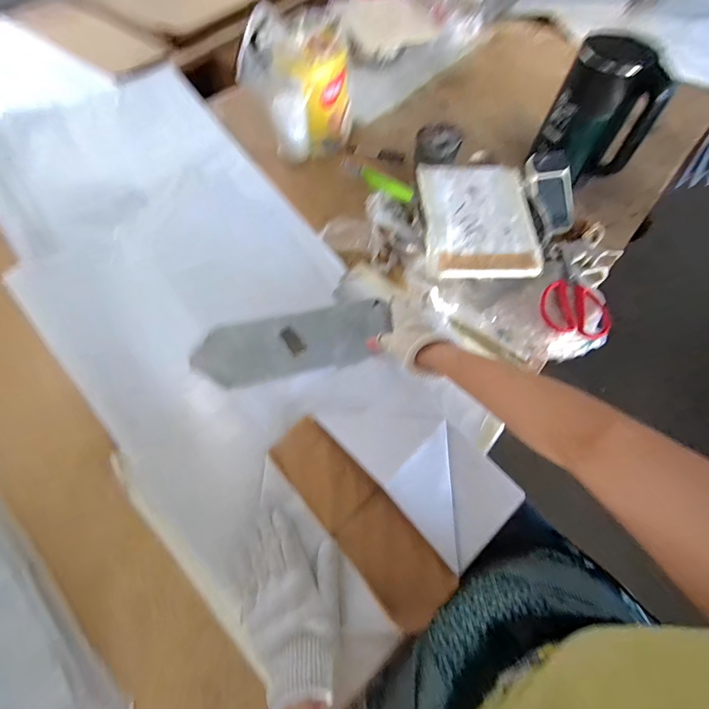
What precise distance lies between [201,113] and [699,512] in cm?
90.3

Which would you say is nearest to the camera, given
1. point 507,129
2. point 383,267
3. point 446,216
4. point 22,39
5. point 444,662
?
point 444,662

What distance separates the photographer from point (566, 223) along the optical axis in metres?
0.614

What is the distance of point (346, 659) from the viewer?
0.353 m

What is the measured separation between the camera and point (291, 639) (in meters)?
0.359

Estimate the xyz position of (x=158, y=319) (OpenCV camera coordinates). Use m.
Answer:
(-0.283, -0.051, 0.487)

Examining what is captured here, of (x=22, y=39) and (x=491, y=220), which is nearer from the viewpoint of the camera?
(x=491, y=220)

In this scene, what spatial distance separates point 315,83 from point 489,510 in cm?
79.4

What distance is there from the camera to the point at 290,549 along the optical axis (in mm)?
407

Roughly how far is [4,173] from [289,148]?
20.69 inches

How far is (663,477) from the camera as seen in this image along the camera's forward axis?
0.251 metres

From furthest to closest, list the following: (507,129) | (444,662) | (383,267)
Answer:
(507,129) → (383,267) → (444,662)

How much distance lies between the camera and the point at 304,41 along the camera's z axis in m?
0.622

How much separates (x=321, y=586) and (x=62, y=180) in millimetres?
747

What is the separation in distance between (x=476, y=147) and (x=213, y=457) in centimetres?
84.6

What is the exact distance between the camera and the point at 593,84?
56.1 cm

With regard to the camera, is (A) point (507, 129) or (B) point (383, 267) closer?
(B) point (383, 267)

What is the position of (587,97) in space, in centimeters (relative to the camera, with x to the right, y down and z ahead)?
(40.1, -44.1, 57.8)

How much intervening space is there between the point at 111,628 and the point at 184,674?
9.8cm

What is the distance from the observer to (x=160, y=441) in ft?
1.432

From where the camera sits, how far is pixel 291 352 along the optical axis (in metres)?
0.509

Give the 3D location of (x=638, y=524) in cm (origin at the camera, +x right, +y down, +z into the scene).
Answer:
(21.3, 12.7, 25.2)

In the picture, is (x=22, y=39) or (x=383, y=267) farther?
(x=22, y=39)
